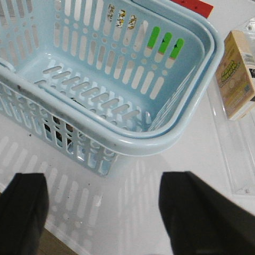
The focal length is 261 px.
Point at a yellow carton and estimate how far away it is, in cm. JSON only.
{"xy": [240, 75], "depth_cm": 46.2}
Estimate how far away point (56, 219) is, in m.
0.366
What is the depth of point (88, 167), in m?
0.395
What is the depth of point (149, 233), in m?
0.372
